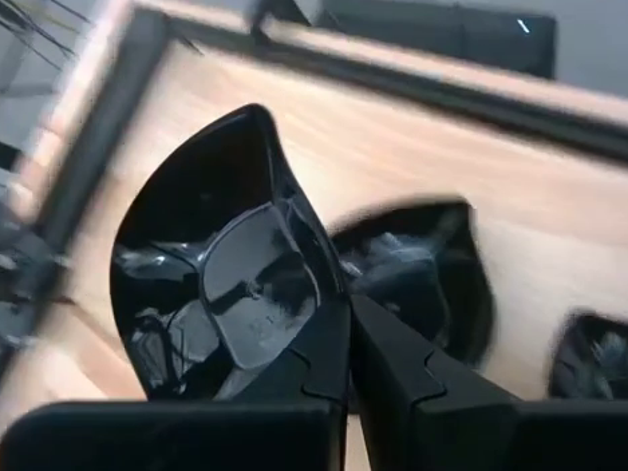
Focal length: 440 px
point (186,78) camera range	0.30 m
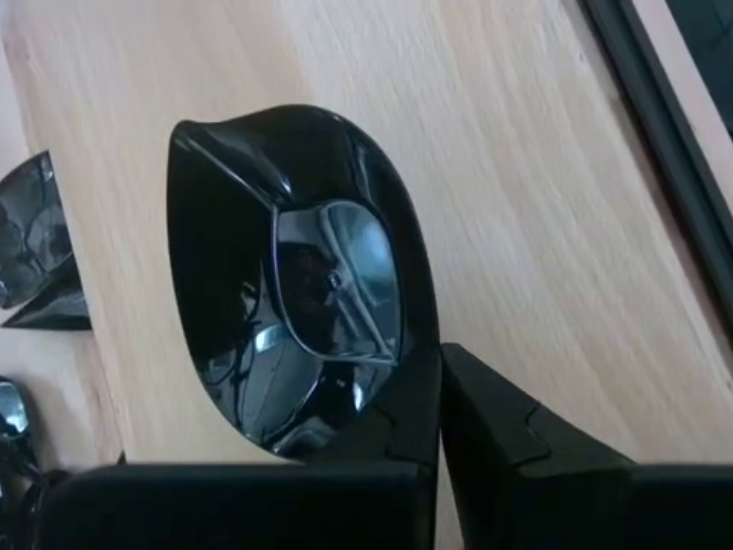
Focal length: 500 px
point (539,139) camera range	0.16 m
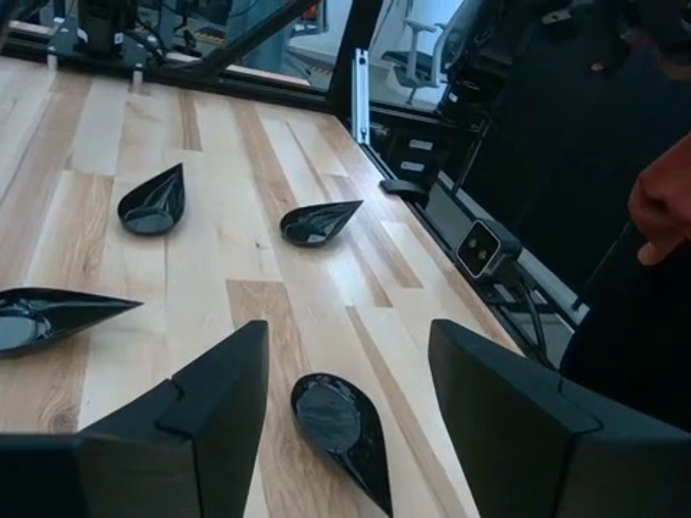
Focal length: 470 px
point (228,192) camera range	0.46 m
